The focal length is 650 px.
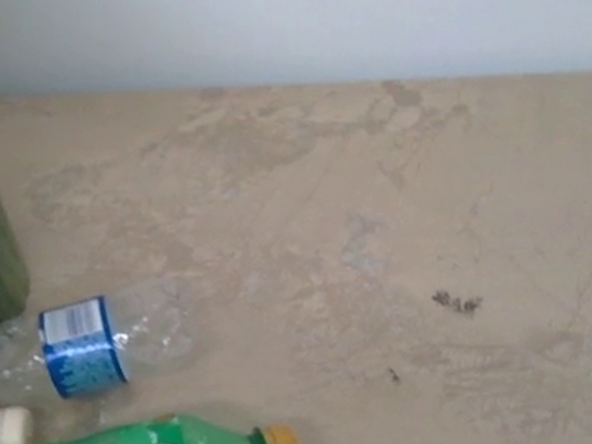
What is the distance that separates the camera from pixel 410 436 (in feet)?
1.227

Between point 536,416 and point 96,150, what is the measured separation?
16.26 inches

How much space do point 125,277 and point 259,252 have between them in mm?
100

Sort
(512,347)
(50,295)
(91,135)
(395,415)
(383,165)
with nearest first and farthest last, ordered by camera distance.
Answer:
(395,415) → (512,347) → (50,295) → (383,165) → (91,135)

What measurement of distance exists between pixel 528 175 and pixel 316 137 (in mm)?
172

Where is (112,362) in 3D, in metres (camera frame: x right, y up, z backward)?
(-0.106, -0.082, -0.362)

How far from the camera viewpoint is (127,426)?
32.0 centimetres

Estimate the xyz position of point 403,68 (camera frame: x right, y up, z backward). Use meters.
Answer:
(0.099, 0.143, -0.645)

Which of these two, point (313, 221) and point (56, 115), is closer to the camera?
point (313, 221)

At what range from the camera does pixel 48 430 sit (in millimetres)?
371

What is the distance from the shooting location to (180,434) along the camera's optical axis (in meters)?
0.319

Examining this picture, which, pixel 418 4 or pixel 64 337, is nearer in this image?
pixel 64 337

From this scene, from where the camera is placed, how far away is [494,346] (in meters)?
0.420

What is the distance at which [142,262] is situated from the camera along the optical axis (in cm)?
47.7

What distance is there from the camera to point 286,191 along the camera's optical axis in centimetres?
53.0

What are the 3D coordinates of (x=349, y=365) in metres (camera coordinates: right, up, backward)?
(0.033, -0.091, -0.409)

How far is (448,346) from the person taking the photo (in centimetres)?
42.0

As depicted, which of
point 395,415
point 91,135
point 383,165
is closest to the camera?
point 395,415

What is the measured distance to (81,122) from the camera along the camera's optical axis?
2.002ft

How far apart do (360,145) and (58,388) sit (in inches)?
12.87

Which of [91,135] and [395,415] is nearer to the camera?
[395,415]

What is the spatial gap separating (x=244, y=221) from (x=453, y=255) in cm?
15.5

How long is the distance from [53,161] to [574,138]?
0.441 metres
